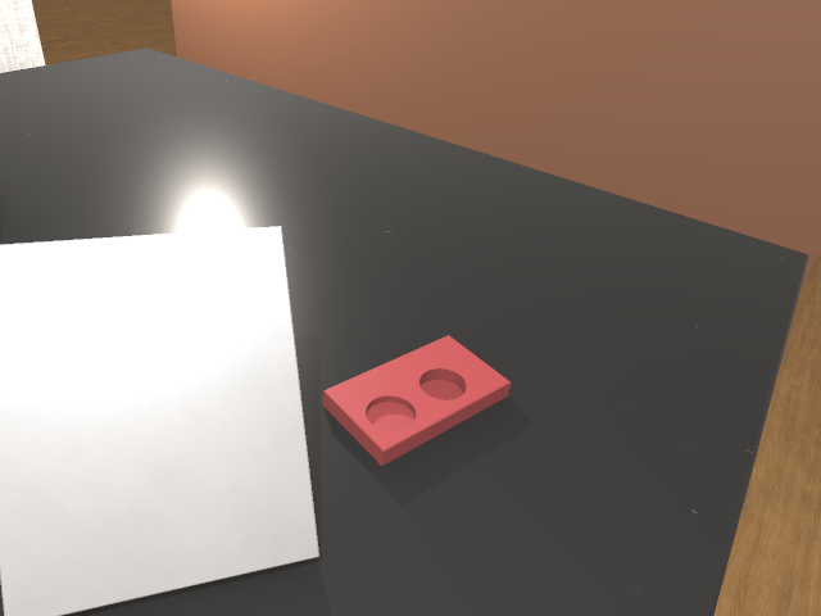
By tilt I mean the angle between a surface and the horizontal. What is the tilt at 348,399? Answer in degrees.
0°
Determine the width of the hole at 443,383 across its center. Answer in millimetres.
24 millimeters
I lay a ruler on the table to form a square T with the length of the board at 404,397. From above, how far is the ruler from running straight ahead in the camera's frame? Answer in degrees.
40°
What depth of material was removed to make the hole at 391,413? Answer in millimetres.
4 millimeters
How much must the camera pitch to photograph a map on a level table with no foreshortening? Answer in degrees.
56°
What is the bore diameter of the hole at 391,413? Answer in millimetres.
24 millimeters
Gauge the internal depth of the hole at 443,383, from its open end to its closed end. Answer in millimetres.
8 millimeters
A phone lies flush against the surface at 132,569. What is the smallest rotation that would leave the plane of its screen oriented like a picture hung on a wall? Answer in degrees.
38°
